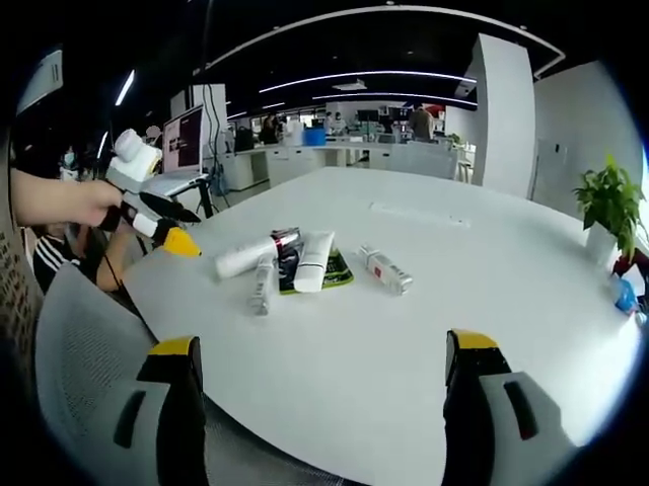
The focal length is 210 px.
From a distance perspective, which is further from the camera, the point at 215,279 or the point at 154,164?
the point at 215,279

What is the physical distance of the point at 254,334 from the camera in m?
0.24

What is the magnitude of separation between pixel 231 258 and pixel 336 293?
0.599 ft

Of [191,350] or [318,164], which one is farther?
[318,164]

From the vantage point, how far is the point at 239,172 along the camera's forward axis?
3413 mm

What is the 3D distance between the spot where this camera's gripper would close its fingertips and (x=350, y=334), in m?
0.13

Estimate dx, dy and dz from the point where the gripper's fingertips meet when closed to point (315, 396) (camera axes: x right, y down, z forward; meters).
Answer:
(-0.018, 0.099, 0.044)

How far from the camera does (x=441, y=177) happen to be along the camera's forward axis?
101.8 cm

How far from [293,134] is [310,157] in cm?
52.2

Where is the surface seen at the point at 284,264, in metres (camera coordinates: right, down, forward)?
(-0.068, 0.040, 0.372)

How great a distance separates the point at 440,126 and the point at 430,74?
176.7 cm

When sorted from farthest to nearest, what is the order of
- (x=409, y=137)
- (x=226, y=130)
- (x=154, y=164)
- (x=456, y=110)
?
(x=456, y=110)
(x=409, y=137)
(x=226, y=130)
(x=154, y=164)

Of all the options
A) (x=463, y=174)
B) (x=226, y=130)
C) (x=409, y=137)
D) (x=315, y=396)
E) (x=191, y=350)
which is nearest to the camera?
(x=191, y=350)

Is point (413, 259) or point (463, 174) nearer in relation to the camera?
point (413, 259)

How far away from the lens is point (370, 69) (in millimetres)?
3393

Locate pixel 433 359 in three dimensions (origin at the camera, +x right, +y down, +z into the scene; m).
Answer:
(0.126, 0.135, 0.192)

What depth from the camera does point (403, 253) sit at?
387mm

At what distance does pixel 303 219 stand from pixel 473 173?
287.2 centimetres

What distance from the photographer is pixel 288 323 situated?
261 millimetres

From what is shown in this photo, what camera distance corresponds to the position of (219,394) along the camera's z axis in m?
0.17

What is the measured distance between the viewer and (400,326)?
24.3 centimetres

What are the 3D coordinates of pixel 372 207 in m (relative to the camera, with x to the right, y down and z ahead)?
(0.145, -0.102, 0.605)

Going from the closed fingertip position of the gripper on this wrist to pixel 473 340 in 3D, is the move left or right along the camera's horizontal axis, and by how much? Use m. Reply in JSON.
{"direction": "right", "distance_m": 0.063}

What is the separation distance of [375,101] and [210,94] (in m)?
4.07

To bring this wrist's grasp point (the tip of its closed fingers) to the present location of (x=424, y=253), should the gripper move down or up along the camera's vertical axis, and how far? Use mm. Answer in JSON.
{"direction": "up", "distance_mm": 33}

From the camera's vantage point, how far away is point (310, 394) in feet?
0.57

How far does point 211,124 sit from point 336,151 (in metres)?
2.82
